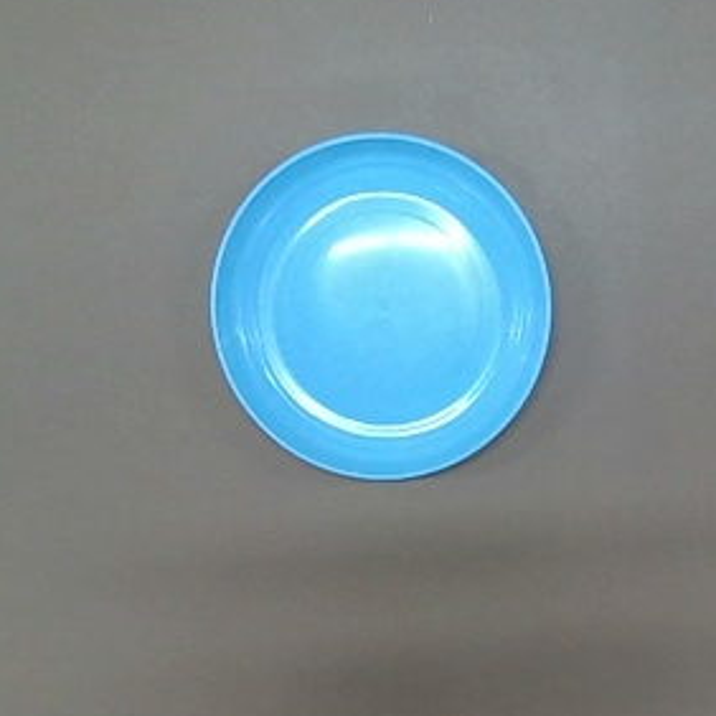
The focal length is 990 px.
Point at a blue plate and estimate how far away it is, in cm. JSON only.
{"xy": [379, 272], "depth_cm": 58.2}
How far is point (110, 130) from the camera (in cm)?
57.6
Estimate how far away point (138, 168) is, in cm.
58.0
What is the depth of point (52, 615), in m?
0.633
